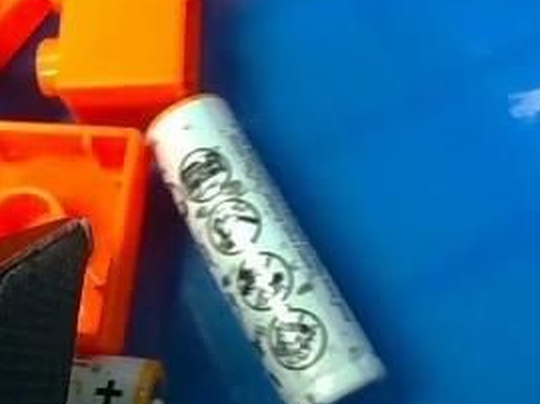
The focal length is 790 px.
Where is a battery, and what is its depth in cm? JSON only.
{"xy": [265, 255], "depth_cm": 11.4}
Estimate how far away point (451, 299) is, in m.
0.119
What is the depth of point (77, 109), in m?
0.128
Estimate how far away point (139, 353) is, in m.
0.118
